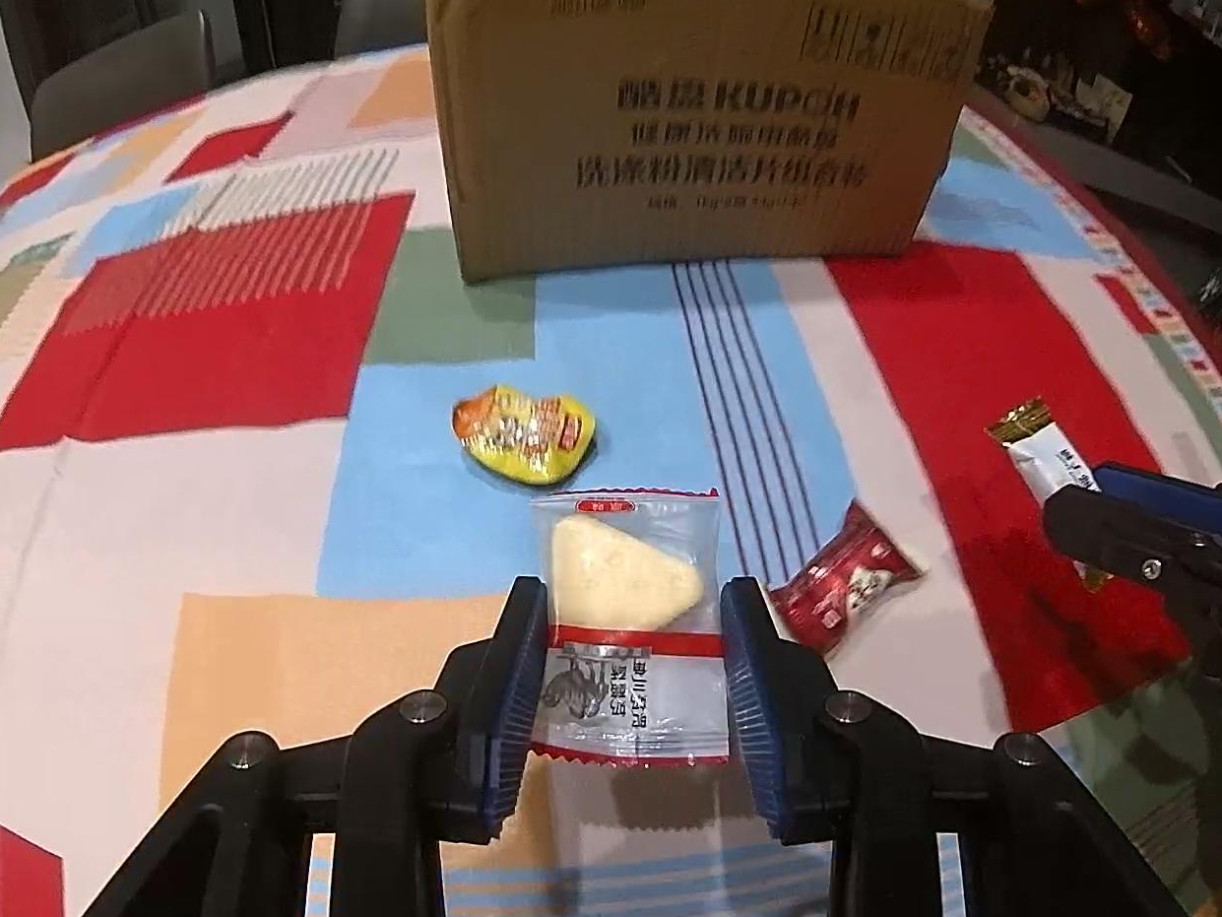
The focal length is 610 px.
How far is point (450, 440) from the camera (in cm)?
20.8
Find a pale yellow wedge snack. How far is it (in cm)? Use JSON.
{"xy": [627, 589], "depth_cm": 11.8}
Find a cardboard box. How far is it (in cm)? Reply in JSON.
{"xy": [699, 105], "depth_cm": 20.8}
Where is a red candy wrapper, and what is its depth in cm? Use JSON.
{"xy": [843, 589], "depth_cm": 16.1}
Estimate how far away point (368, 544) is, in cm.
18.1
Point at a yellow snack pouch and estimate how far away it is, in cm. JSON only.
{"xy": [526, 436], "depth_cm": 19.3}
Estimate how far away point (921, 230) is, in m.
0.322
